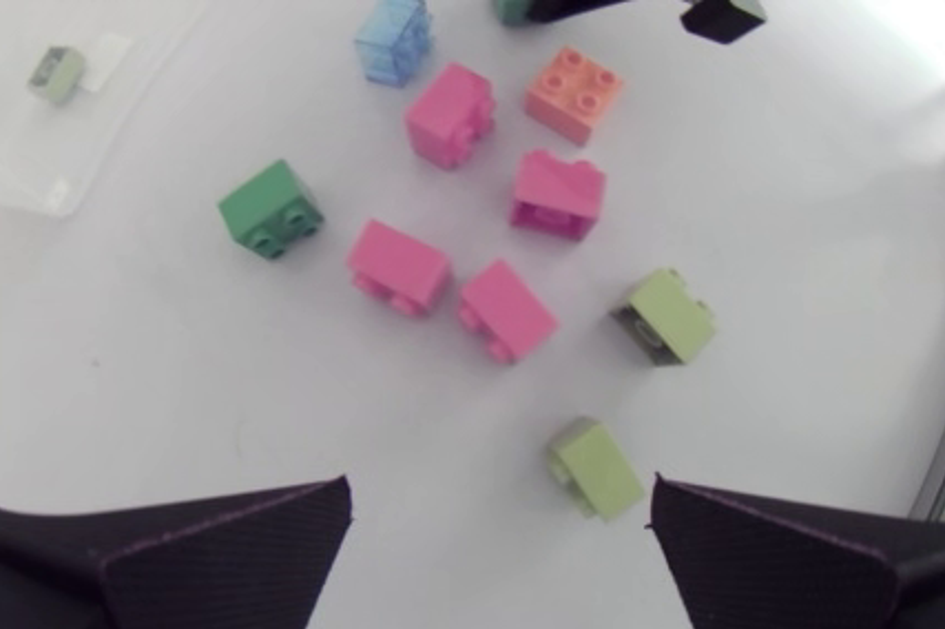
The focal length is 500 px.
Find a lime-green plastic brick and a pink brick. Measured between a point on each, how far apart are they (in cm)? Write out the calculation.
Lime-green plastic brick: at (592, 468), depth ≈ 16.7 cm
Pink brick: at (503, 313), depth ≈ 16.8 cm
Gap across the image ≈ 6.1 cm
Depth gap = 16.8 − 16.7 = 0.1 cm
Straight-line distance = √(gap across the image² + depth gap²) = √(6.1² + 0.1²) = 6.1 cm
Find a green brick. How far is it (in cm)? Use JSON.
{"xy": [271, 213], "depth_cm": 16.5}
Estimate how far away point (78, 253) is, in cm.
19.0
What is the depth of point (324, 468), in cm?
19.4
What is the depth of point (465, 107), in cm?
17.0
